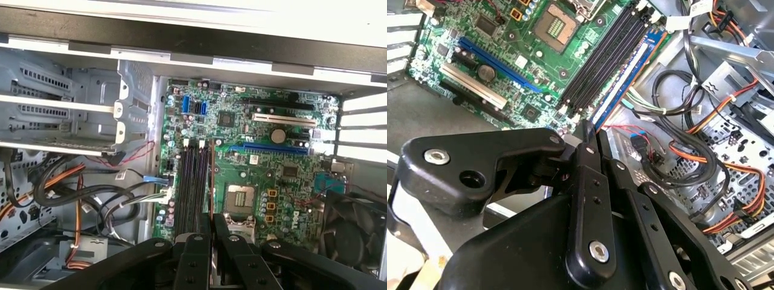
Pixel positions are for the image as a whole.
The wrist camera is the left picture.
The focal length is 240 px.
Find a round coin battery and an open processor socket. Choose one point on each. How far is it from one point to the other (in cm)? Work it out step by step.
Round coin battery: pixel (278, 135), depth ≈ 33.1 cm
Open processor socket: pixel (242, 196), depth ≈ 34.3 cm
Gap across the image ≈ 10.0 cm
Depth gap = 34.3 - 33.1 = 1.2 cm
Straight-line distance = √(gap across the image² + depth gap²) = √(10.0² + 1.2²) = 10.1 cm
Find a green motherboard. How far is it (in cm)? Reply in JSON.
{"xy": [253, 160], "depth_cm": 33.9}
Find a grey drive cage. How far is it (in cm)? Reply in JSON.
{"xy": [72, 103], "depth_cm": 19.5}
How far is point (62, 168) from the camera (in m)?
0.351
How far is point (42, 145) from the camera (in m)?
0.206
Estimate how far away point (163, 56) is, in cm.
17.9
